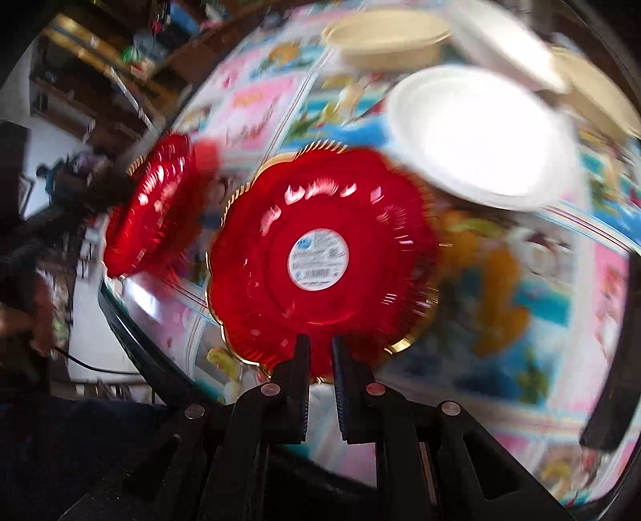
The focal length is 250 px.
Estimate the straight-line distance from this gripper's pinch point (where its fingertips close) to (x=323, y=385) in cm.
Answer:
4.3

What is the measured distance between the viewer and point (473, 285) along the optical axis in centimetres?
13.4

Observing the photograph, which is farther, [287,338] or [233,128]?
[233,128]

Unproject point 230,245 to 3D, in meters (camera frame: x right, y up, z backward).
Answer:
(-0.067, 0.024, -0.183)

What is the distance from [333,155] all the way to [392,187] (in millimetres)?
49

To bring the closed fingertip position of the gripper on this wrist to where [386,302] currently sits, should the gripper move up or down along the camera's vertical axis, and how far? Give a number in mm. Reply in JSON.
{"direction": "up", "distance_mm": 21}

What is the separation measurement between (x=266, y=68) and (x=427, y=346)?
1.313 ft

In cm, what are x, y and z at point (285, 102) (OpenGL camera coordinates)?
(-3.5, 19.6, -22.5)

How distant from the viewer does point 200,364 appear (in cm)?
19.2

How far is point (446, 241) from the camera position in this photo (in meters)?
0.145

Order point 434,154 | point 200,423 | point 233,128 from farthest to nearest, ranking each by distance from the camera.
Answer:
point 233,128 > point 434,154 > point 200,423

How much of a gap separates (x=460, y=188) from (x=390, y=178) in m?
0.048

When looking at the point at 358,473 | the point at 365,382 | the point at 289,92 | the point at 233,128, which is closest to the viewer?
the point at 365,382

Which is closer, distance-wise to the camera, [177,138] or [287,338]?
[287,338]

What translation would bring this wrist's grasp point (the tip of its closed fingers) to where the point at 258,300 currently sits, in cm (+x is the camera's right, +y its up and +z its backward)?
(-4.4, 1.9, -4.5)

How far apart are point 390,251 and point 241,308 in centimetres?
11.0

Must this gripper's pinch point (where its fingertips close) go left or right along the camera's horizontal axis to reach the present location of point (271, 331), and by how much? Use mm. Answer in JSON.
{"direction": "left", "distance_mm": 32}

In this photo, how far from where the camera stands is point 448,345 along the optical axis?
0.436 ft

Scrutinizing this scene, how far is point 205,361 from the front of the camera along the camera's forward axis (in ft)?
0.625

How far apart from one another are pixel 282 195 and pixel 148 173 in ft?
0.775

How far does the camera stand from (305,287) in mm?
168

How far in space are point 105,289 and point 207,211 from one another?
26.7 centimetres

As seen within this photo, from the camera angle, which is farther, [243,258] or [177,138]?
[177,138]

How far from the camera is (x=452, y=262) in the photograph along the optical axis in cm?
14.2

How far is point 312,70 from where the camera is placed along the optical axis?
0.737 ft

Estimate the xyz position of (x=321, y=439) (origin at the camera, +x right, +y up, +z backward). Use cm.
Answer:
(0.3, -11.4, -14.5)

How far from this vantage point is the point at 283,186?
0.177 meters
